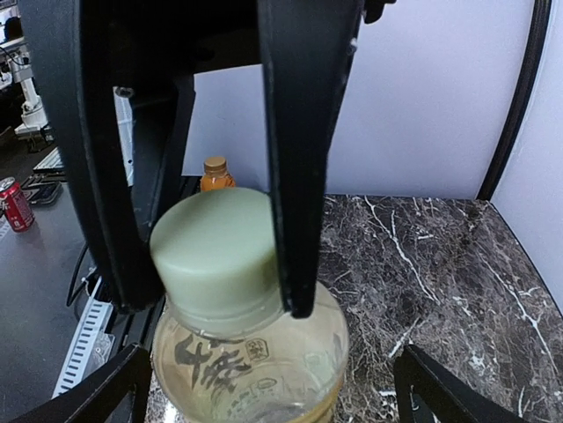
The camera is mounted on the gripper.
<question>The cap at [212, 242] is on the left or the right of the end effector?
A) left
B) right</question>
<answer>A</answer>
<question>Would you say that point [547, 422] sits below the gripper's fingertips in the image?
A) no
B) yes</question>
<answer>B</answer>
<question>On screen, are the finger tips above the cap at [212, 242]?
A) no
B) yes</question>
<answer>A</answer>
